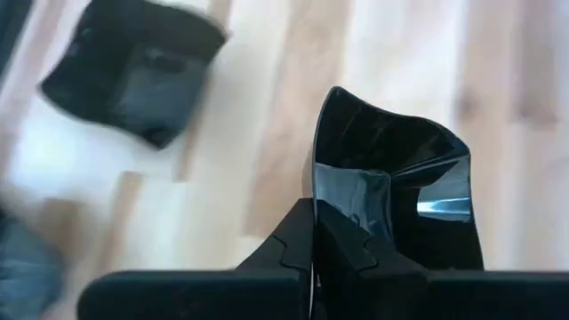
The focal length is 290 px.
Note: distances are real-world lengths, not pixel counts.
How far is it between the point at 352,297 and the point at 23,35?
0.901 feet

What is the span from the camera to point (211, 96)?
20.1 cm

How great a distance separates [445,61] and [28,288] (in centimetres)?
30.9

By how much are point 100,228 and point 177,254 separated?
5.2 cm

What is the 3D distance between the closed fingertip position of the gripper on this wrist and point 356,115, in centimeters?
4.2

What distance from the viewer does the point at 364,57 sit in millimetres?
211

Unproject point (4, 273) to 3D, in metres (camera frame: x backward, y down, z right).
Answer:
(-0.163, 0.062, -0.161)

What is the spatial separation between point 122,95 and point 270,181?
117 mm

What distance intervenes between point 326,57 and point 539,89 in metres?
0.160

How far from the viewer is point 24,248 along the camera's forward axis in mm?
168

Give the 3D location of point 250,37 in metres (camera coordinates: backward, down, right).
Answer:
(-0.210, -0.092, -0.028)

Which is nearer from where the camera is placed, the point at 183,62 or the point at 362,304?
the point at 362,304

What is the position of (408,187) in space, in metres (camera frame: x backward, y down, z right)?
(-0.137, 0.011, 0.057)

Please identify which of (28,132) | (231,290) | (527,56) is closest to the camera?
(231,290)

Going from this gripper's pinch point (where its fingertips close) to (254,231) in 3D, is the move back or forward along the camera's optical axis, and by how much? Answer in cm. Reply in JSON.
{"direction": "forward", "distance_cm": 7.7}

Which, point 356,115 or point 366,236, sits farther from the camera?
point 356,115

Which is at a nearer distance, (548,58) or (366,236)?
(366,236)

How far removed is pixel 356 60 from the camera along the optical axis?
0.690 feet

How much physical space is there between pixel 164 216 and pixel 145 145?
0.163 ft

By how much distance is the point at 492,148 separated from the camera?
0.664 ft

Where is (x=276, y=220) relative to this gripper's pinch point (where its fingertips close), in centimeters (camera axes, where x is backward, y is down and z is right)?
(-7.9, 1.8, -1.8)

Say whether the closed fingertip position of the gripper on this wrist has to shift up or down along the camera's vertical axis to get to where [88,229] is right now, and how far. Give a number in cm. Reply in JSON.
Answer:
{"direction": "down", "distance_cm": 2.3}

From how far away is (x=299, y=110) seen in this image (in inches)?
7.94

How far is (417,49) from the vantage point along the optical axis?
0.214 m

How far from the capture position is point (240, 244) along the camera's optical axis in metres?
0.184

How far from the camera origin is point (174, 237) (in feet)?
0.602

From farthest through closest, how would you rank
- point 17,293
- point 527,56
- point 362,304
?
1. point 527,56
2. point 17,293
3. point 362,304
